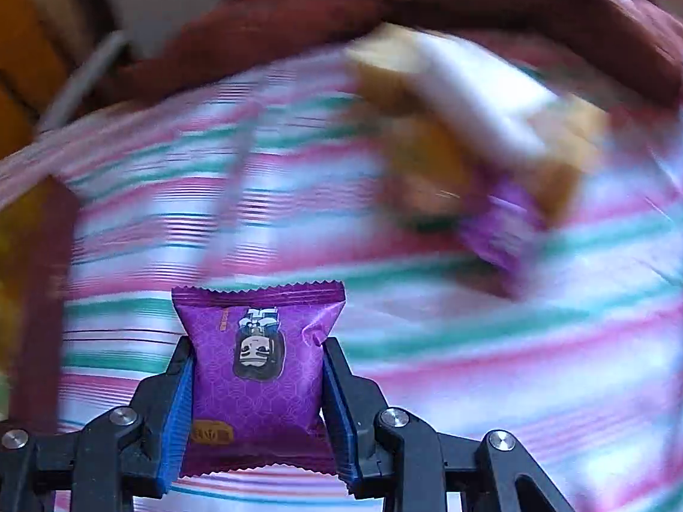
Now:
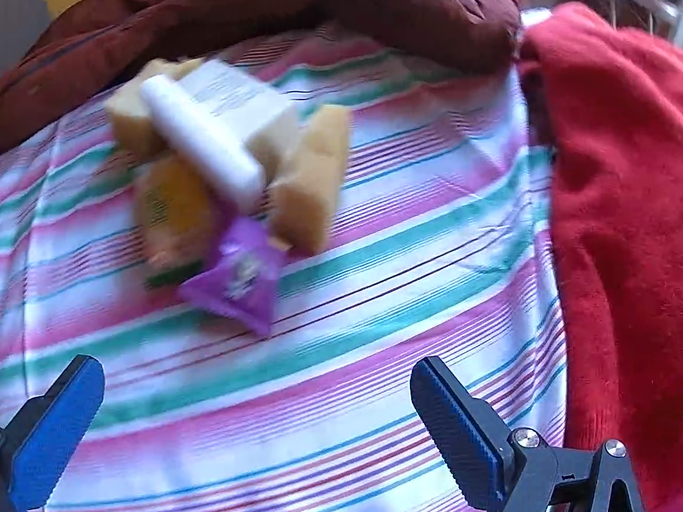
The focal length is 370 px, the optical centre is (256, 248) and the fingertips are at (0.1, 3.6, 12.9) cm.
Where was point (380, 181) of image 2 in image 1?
[593, 180]
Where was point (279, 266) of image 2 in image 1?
[530, 233]
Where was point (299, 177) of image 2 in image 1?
[566, 156]
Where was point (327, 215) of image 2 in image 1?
[570, 196]
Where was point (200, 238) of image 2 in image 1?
[456, 194]
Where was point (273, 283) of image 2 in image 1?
[530, 245]
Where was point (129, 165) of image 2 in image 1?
[370, 116]
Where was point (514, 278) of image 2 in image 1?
out of view
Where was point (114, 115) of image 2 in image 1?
[365, 65]
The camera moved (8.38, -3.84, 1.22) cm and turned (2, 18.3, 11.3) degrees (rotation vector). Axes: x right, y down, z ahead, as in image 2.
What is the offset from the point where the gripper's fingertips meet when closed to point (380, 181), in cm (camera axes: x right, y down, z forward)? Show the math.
In image 1: (593, 180)
Lens distortion: too large to triangulate
Depth by eye ~ 24.4 cm
Right of the camera ~ 8.6 cm
Down from the camera ~ -4.7 cm
Offset = (right, down, depth) - fingertips = (8.6, -4.7, 24.4) - (0.1, 3.6, 12.9) = (8.5, -8.3, 11.5) cm
Would the fingertips close on that exact spot? no
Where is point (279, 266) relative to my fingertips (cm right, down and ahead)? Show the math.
In image 1: (530, 233)
Lens distortion: too large to triangulate
Depth by eye ~ 20.4 cm
Right of the camera = (x - centre x) * depth / focal length = (279 - 256) * 20.4 / 370 = 1.3 cm
Down from the camera = (y - centre y) * depth / focal length = (266 - 248) * 20.4 / 370 = 1.0 cm
Offset = (right, down, depth) - fingertips = (1.3, 1.0, 20.4) - (0.1, 3.6, 12.9) = (1.2, -2.6, 7.5) cm
Would the fingertips close on that exact spot? no
